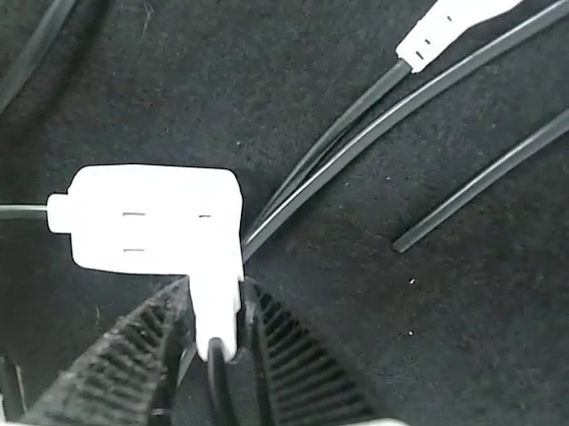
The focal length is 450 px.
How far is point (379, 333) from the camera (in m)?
0.162
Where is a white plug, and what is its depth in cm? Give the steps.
Position in the image: (135, 220)
Opposite edges: (73, 257), (242, 266)
Apparent span = sqrt((242 - 73)^2 + (266 - 257)^2) = 169 px
Actual span ≈ 4.9 cm
Depth = focal length * actual span / apparent span = 450 * 4.9 / 169 = 13.0 cm
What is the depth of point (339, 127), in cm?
13.5
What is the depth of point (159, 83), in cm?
13.4
